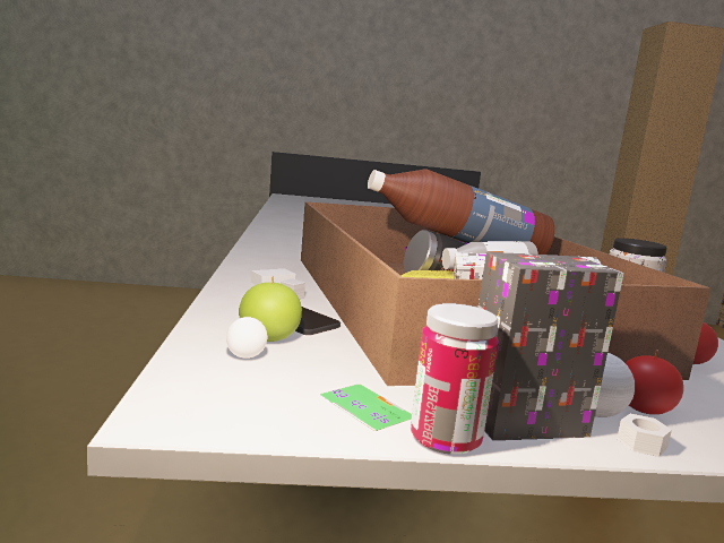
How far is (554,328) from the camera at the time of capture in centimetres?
51.6

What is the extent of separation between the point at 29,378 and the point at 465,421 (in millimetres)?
2451

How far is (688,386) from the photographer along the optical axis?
0.712m

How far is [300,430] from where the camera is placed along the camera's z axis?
516 millimetres

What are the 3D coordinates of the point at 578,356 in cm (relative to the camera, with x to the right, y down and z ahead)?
(19.7, 7.8, 53.0)

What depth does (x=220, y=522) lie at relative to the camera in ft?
5.476

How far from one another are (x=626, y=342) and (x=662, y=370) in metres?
0.097

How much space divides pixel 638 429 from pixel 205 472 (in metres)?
0.388

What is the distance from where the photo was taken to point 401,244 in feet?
4.034

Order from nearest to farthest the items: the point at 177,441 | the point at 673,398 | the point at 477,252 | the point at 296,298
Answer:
the point at 177,441 → the point at 673,398 → the point at 296,298 → the point at 477,252

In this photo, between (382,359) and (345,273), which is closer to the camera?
(382,359)

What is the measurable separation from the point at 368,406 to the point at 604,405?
0.762 ft

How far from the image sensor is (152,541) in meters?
1.567

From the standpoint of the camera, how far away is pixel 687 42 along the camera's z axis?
1.831 metres

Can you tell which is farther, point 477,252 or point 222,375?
point 477,252

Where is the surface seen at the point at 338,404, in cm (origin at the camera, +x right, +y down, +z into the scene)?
(-2.3, 13.0, 57.1)

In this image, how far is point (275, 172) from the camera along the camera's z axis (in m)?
2.316
